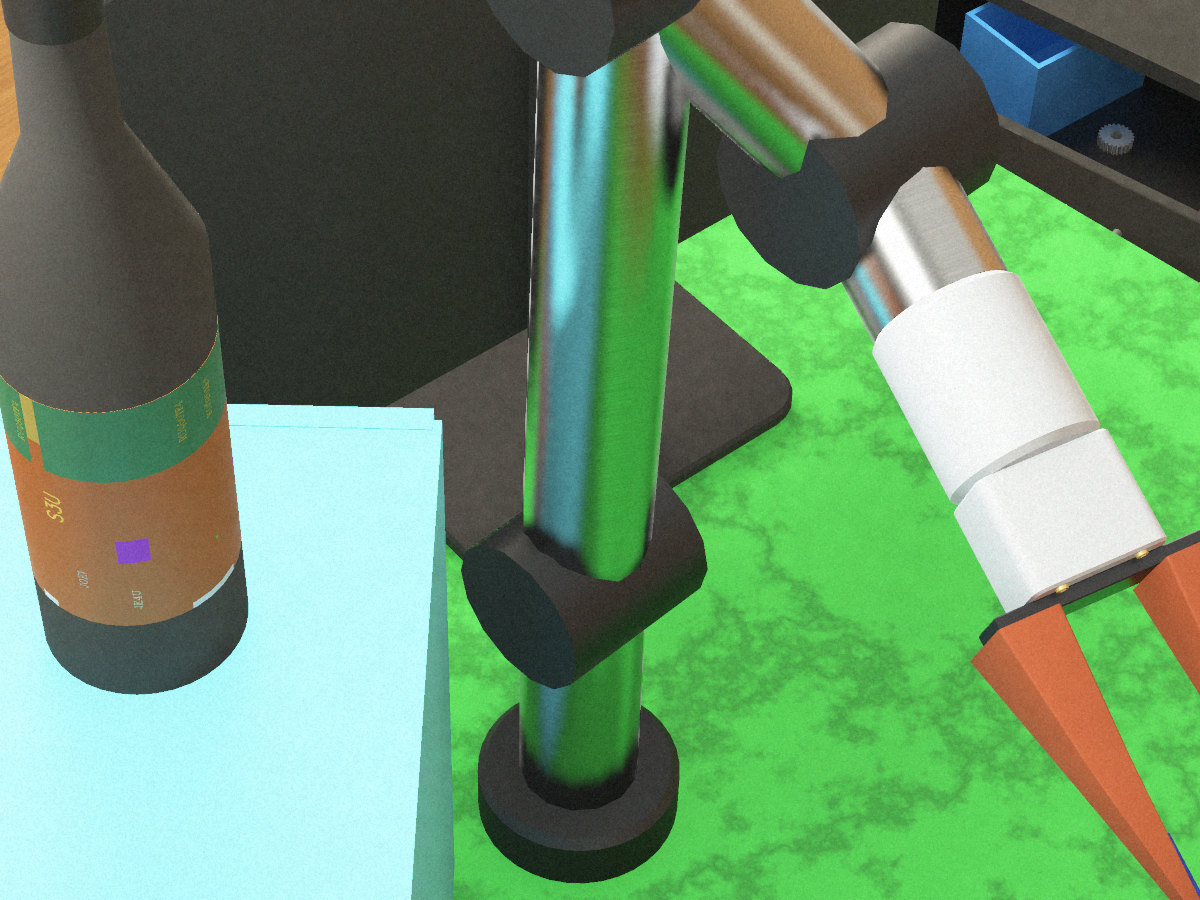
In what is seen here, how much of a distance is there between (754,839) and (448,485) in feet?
0.879

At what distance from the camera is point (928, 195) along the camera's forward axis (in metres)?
1.047

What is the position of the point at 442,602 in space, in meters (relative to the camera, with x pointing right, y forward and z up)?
(-0.065, 1.162, -0.063)

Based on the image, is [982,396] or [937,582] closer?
[982,396]

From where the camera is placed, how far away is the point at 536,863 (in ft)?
4.393

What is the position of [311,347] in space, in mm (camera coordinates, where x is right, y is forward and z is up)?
(-140, 1374, 50)

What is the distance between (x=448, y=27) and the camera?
1.298 m

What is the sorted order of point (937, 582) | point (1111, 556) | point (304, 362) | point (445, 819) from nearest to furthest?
point (1111, 556)
point (445, 819)
point (304, 362)
point (937, 582)

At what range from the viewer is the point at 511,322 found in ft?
4.829

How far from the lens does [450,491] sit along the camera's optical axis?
1502 millimetres

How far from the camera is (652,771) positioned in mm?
1351

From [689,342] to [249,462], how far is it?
515mm

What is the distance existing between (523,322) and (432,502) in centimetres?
39.6

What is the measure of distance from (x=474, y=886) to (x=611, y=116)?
18.67 inches

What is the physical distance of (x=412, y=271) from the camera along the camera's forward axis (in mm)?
1390

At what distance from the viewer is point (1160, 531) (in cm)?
102.2

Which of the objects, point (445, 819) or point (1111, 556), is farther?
point (445, 819)

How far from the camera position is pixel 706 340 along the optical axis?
1.582 m

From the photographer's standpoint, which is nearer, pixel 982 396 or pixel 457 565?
pixel 982 396

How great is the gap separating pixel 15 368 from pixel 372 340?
19.54 inches

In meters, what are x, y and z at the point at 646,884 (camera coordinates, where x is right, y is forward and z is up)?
(0.022, 1.349, -0.208)

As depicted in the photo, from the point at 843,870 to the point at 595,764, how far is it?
0.460 ft

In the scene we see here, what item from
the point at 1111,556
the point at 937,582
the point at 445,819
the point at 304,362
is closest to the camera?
the point at 1111,556
